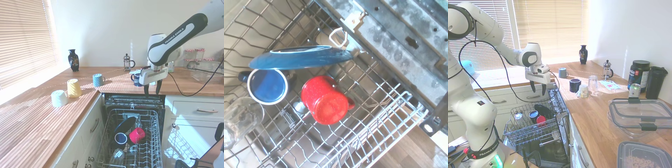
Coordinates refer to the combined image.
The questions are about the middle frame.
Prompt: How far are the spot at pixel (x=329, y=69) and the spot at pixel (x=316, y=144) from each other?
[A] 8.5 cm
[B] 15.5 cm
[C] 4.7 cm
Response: B

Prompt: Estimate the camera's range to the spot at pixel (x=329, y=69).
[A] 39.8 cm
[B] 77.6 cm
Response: A

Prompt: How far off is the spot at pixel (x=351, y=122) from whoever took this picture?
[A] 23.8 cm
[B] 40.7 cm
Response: B

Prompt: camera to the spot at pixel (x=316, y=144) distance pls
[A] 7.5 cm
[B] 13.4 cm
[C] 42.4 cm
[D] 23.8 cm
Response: C

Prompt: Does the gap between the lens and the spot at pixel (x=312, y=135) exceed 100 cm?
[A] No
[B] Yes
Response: A

